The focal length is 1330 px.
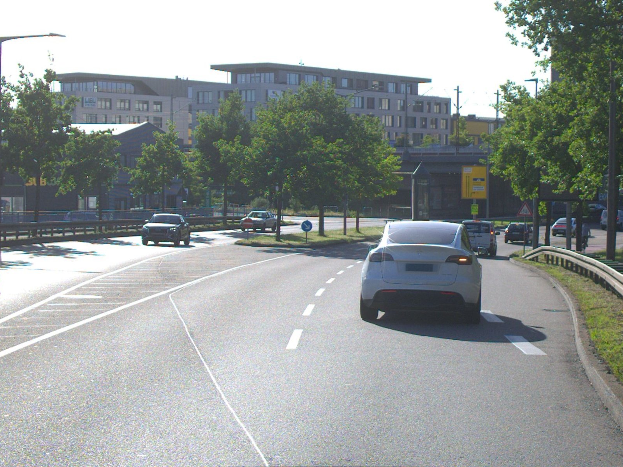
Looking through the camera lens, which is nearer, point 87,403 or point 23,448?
point 23,448

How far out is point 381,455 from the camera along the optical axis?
9059 mm

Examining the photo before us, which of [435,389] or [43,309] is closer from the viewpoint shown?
[435,389]

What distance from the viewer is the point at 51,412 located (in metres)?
10.6

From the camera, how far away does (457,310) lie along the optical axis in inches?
788

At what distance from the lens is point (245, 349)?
54.1 feet

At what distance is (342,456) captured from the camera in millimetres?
9024

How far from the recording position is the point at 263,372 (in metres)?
14.2

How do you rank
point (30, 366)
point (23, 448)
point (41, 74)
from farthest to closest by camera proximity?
1. point (41, 74)
2. point (30, 366)
3. point (23, 448)

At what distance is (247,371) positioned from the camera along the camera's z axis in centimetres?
1398

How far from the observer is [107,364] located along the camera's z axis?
1429 cm

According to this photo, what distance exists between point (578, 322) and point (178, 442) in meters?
15.1

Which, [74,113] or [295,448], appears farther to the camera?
[74,113]

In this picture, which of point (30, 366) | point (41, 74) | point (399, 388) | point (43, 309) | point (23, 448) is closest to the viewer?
point (23, 448)

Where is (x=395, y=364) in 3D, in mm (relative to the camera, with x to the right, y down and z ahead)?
(948, 1469, 14998)

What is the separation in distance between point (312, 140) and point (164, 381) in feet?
190

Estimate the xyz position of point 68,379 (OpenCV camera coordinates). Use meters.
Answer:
(-2.35, 1.41, 12.92)

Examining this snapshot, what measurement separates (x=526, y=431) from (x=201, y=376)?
4185 mm

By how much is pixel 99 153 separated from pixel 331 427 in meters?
64.7

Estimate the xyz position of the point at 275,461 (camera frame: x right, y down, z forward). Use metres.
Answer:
(-0.23, 1.48, 8.69)

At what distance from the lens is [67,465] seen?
8355 mm

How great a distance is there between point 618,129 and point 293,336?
1780cm

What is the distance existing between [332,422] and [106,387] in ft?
9.10
